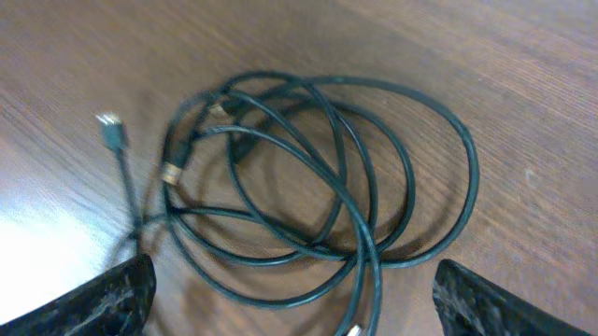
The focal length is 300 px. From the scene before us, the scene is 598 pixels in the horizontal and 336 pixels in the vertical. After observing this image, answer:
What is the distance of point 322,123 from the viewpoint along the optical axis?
239 mm

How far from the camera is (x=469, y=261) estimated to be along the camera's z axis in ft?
0.65

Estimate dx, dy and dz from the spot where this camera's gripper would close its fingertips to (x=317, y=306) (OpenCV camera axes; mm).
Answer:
(14, 60, 110)

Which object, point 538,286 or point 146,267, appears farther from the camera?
point 538,286

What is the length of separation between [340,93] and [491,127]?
113 mm

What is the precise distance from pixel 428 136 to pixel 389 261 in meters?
0.10

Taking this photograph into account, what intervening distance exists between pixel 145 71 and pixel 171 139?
3.03 inches

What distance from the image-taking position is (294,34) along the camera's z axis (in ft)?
0.87

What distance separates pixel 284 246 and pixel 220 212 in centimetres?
5.5

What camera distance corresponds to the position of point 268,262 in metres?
0.21

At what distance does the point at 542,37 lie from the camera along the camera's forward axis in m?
0.23

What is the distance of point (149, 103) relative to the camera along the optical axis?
0.877ft

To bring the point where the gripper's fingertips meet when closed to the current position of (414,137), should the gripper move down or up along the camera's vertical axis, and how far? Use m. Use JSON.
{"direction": "up", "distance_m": 0.056}

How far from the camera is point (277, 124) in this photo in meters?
0.24

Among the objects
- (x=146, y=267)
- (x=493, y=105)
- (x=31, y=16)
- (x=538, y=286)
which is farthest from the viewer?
(x=31, y=16)

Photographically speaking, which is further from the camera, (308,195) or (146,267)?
(308,195)

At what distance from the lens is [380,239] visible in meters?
0.21

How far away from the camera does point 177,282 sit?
0.22 meters

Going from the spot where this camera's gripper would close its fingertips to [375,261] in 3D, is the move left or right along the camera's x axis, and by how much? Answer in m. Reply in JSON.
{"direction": "right", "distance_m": 0.049}

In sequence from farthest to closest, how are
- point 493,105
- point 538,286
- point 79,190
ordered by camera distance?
point 79,190, point 493,105, point 538,286

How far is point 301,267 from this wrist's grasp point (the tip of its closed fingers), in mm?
123

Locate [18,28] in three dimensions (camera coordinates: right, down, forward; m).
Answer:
(-0.291, -0.145, 0.315)

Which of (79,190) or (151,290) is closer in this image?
(151,290)

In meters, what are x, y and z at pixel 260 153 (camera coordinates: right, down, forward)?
(-0.029, -0.010, 0.240)

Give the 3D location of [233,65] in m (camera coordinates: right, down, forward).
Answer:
(-0.056, -0.088, 0.265)

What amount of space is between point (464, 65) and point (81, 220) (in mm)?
331

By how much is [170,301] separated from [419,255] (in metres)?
0.18
